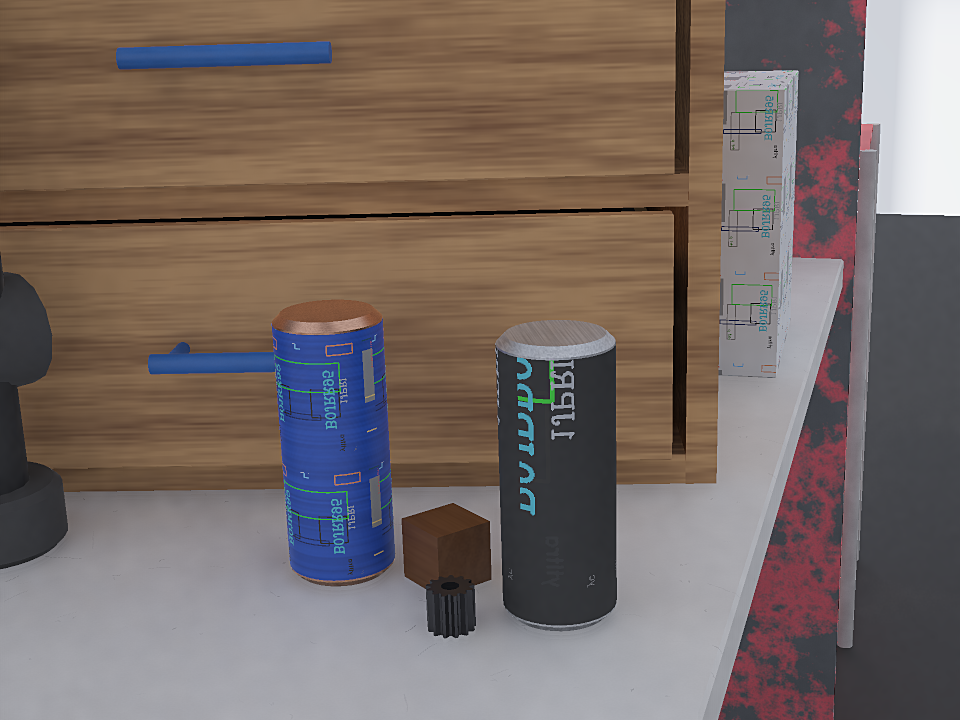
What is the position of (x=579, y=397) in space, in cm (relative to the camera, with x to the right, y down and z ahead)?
(4.3, 1.6, 57.9)

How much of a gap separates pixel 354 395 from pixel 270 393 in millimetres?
141

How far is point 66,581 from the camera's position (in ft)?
2.232

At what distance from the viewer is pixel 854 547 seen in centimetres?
188.2

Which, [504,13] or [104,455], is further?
[104,455]

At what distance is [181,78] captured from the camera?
71.7 centimetres

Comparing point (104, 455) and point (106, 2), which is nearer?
point (106, 2)

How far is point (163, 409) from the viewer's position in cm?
77.0

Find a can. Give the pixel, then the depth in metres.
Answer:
[334, 440], 0.640 metres

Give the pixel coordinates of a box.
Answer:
(757,220)

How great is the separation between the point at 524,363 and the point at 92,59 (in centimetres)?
30.9

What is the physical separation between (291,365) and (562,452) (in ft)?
0.455

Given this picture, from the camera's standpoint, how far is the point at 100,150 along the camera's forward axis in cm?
73.0

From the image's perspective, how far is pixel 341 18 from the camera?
2.314ft

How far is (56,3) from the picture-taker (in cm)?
70.9

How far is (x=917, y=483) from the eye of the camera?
251.4 cm

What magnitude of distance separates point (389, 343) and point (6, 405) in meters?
0.204

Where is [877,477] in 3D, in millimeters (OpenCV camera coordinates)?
(749, 221, 2549)

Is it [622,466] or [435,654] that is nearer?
[435,654]
